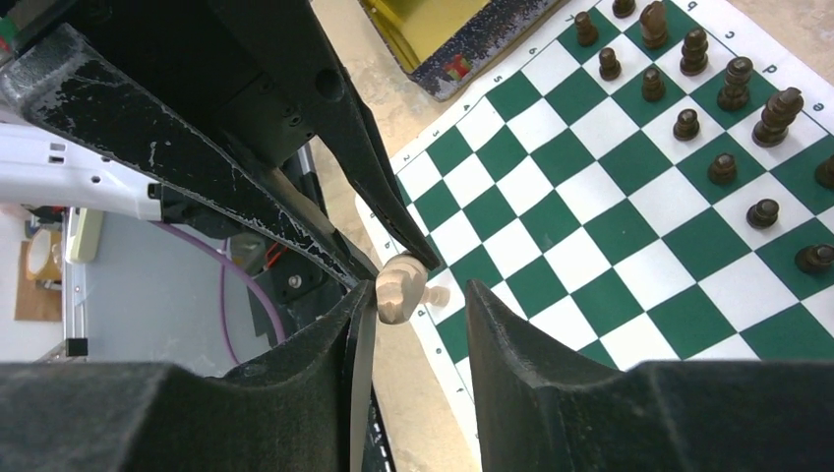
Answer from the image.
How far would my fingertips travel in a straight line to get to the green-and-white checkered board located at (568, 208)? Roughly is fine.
215mm
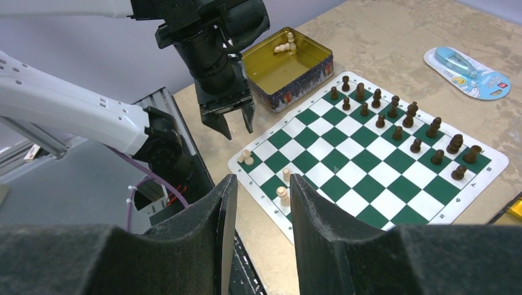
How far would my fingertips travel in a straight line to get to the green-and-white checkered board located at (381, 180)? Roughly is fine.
339mm
